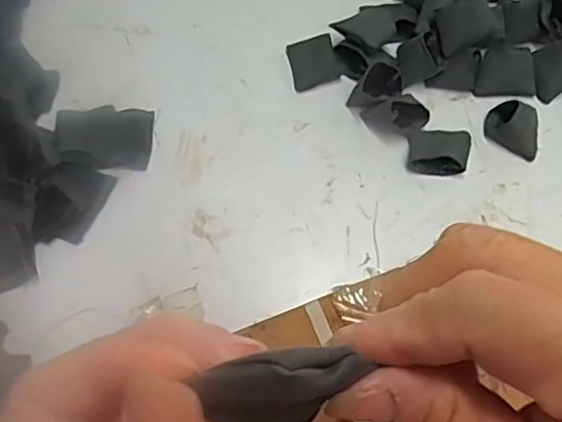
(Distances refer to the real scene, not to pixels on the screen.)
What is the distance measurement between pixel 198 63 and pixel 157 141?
75 mm

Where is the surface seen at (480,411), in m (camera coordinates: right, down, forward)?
(0.045, 0.045, 0.138)

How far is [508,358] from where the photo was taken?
12.4 cm

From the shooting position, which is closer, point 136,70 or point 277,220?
point 277,220

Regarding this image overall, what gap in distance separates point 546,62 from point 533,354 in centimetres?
38.5

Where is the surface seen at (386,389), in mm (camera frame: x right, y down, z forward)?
(24, 41, 141)

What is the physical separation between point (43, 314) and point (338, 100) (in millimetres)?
254

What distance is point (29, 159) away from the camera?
1.395ft

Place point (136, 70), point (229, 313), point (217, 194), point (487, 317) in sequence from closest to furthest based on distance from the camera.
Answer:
point (487, 317) < point (229, 313) < point (217, 194) < point (136, 70)

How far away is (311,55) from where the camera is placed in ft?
1.570

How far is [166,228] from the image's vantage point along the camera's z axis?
0.426 m

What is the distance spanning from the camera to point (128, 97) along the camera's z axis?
1.553 feet

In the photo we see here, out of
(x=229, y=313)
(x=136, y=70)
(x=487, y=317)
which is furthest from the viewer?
(x=136, y=70)

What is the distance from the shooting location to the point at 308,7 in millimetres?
510

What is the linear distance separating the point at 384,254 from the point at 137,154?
18.9cm

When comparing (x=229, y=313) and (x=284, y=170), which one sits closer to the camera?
(x=229, y=313)

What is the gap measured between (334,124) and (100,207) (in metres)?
0.177

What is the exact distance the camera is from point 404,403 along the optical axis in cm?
14.1

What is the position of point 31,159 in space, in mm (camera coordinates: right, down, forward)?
(-169, -35, 425)

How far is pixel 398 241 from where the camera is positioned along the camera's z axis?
415mm

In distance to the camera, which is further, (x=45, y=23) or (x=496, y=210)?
(x=45, y=23)

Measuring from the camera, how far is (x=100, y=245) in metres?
0.424

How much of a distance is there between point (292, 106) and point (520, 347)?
14.19 inches
